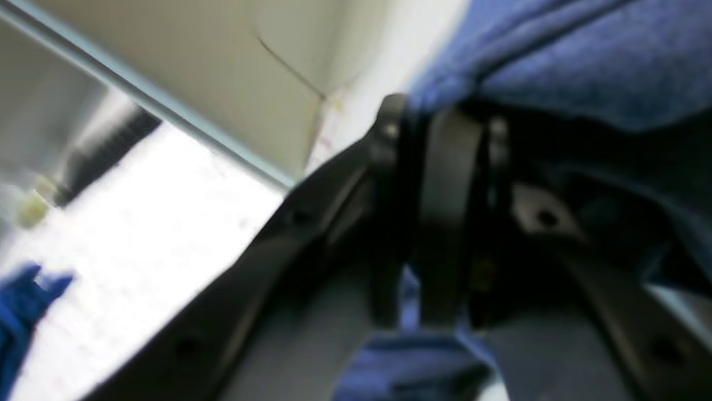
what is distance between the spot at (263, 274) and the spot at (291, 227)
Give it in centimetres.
1.1cm.
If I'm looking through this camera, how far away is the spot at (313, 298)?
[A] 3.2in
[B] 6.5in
[A]
